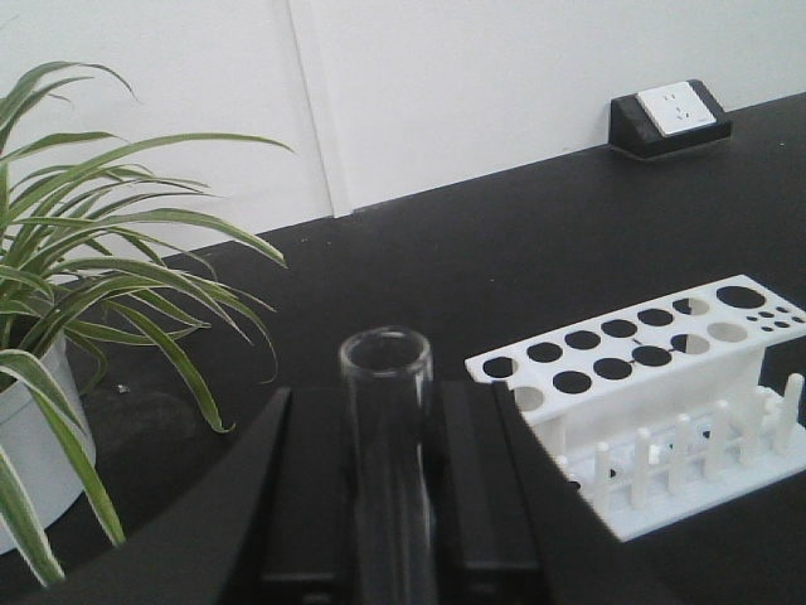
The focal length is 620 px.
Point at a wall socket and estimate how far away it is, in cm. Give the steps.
Location: (675, 107)
Edges: (648, 115), (702, 100)
Apparent span = sqrt((702 - 648)**2 + (115 - 100)**2) = 56 px
True span ~ 8.8 cm
Distance = focal length * true span / apparent span = 620 * 8.8 / 56 = 97.4 cm
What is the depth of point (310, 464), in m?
0.095
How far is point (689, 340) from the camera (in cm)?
41.5
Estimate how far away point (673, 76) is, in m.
0.956
